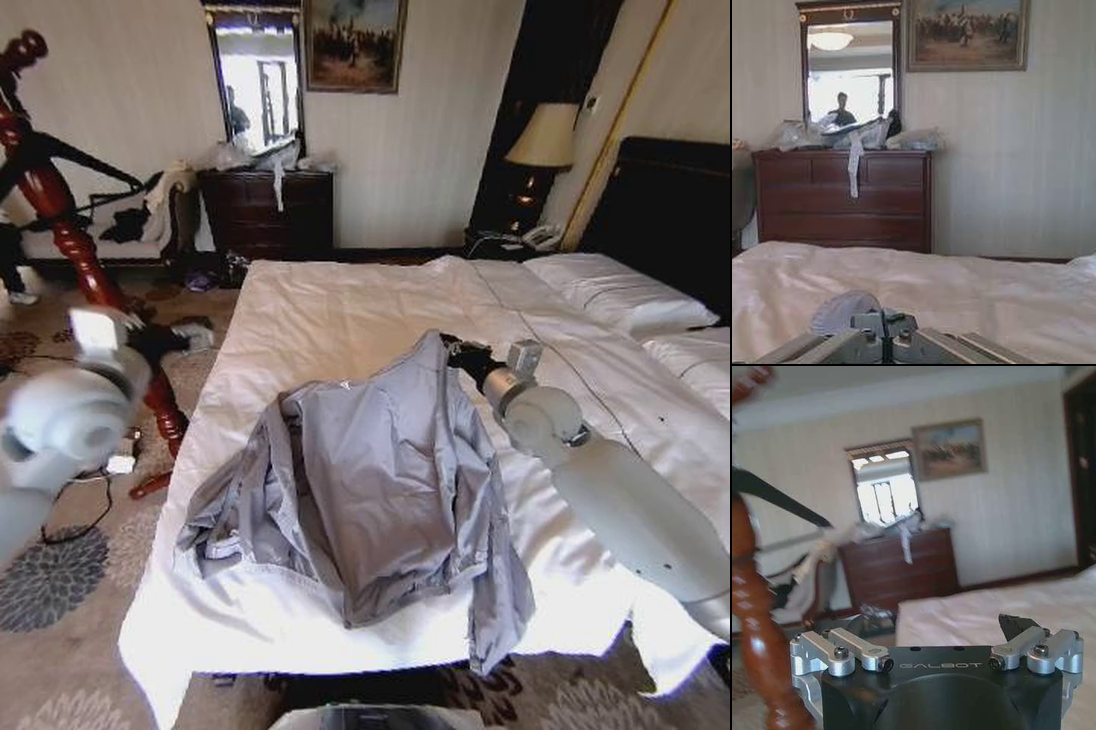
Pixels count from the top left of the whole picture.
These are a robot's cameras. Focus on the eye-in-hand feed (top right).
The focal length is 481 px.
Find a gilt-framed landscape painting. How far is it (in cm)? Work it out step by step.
Pixel: (968, 21)
Opposite edges: (907, 22), (1026, 22)
Size in the image = 1026 − 907 = 119 px
Actual size ≈ 79.6 cm
Distance from the camera = focal length × actual size ÷ size in the image = 481 × 79.6 ÷ 119 = 321.7 cm
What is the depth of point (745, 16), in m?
3.526
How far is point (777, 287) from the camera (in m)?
1.278
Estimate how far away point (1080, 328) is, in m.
0.985
